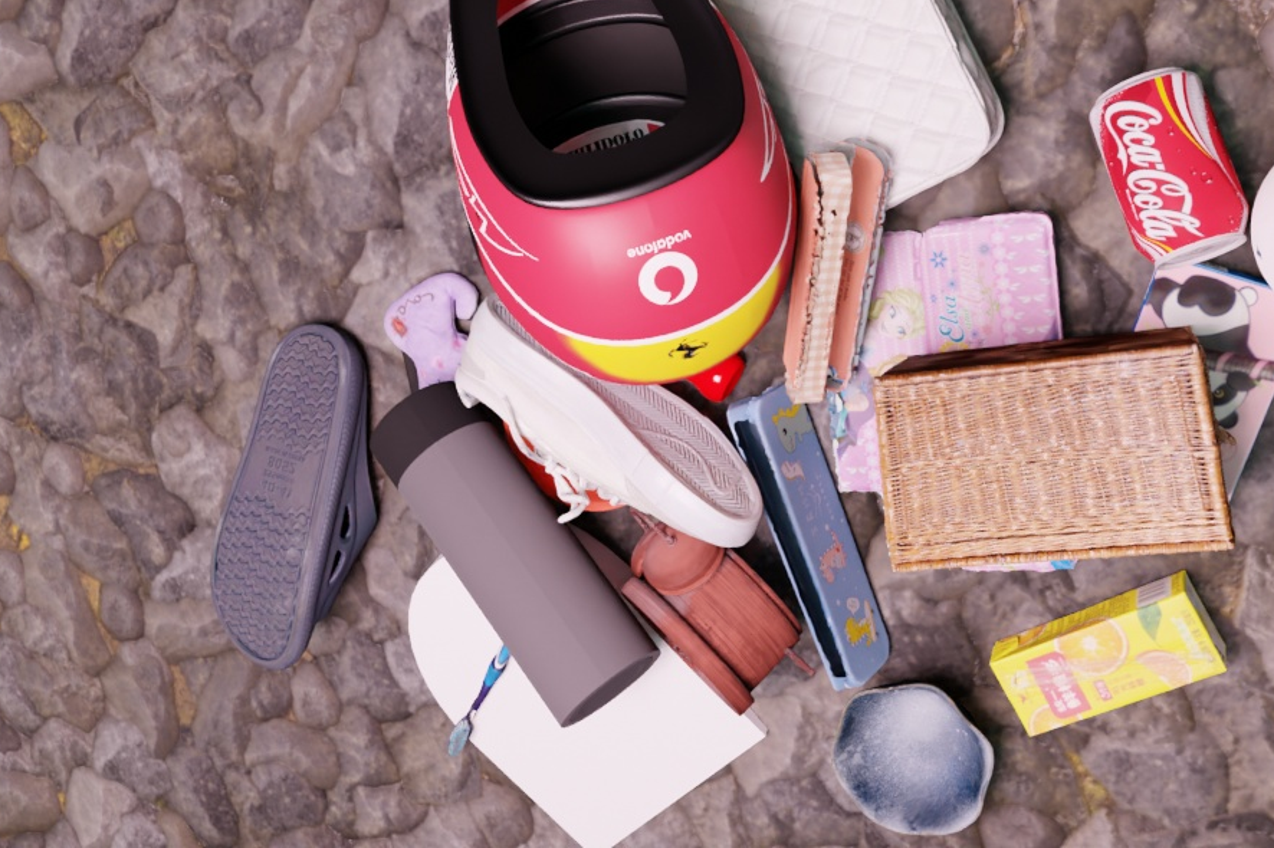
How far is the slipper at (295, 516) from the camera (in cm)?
104.6
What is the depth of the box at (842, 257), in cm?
82.7
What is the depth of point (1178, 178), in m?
0.726
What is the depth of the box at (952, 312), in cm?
86.0
